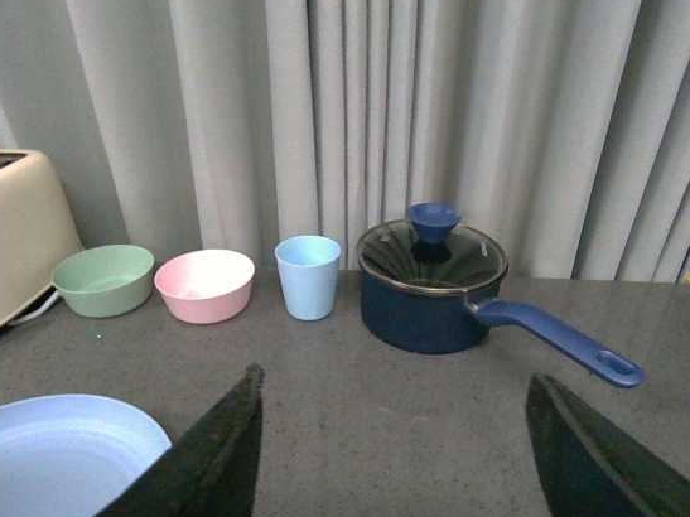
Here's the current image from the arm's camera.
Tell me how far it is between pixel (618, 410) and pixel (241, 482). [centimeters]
49.5

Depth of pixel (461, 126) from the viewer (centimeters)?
64.2

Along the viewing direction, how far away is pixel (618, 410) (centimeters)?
47.6

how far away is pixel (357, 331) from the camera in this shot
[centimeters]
59.2

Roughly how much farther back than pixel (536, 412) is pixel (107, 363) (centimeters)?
43.8

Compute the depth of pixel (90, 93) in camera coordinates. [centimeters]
64.5

